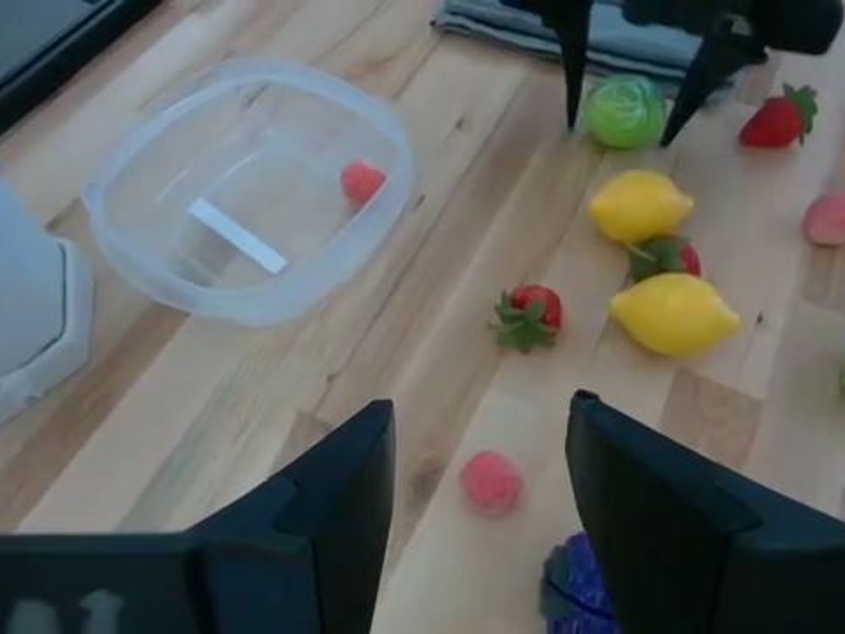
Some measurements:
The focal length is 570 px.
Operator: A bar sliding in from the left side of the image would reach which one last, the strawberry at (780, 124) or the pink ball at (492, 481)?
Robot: The strawberry.
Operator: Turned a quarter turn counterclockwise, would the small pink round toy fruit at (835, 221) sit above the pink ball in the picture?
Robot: Yes.
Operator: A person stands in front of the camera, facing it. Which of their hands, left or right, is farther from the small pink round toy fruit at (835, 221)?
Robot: Right.
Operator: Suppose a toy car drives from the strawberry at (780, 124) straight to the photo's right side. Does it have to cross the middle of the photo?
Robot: No.
